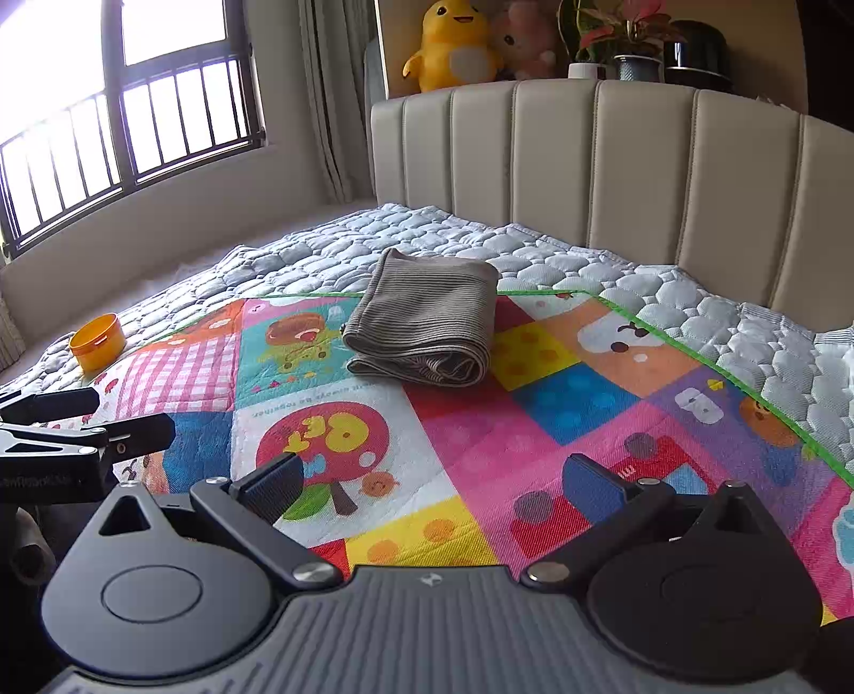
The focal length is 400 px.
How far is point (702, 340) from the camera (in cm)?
43.5
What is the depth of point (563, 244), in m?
0.745
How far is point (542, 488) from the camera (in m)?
0.289
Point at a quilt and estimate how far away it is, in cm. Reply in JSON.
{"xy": [694, 315], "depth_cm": 48.7}
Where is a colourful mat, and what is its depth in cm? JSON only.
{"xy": [560, 427], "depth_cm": 35.1}
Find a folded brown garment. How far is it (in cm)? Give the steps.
Position in the image: (424, 321)
Opposite edges: (354, 308), (493, 328)
Apparent size = sqrt((493 - 354)^2 + (328 - 308)^2) = 140 px
Real size: about 15.7 cm
Distance = focal length * real size / apparent size = 400 * 15.7 / 140 = 44.9 cm
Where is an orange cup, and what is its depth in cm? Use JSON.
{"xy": [97, 342], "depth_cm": 53.7}
